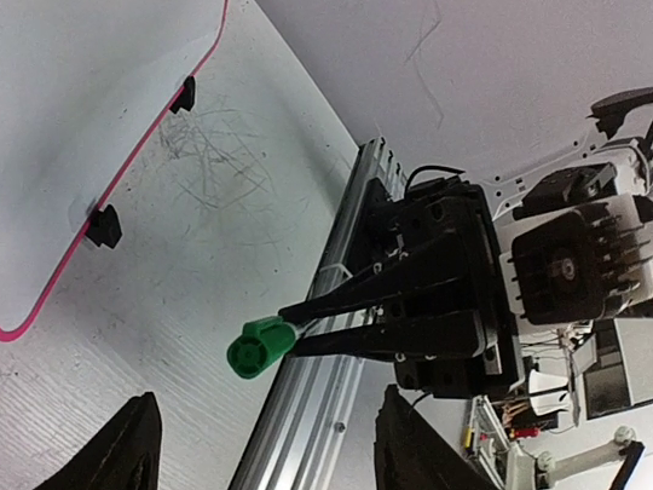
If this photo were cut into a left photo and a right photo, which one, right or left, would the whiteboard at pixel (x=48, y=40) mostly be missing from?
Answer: right
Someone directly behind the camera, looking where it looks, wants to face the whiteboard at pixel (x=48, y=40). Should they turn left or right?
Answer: left
